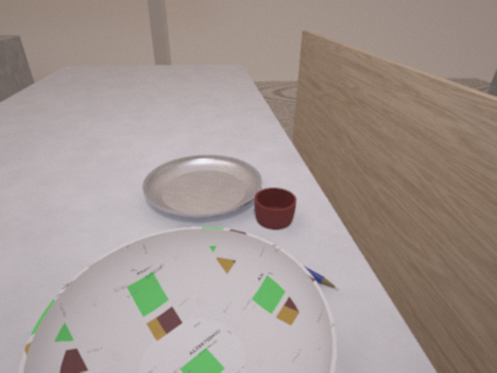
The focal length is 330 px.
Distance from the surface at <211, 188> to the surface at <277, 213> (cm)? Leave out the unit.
16.2
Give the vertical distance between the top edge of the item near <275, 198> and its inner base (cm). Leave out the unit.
3.3
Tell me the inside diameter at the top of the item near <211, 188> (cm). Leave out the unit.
20.5
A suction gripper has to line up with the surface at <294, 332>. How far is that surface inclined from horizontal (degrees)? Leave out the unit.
42
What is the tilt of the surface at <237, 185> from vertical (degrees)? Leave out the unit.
90
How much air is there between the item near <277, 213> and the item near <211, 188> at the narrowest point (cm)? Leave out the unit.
0.9
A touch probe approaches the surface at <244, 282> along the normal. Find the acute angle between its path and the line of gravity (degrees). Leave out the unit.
38
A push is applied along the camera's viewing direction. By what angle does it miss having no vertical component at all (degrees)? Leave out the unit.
31
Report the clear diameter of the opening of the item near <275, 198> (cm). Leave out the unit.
5.8
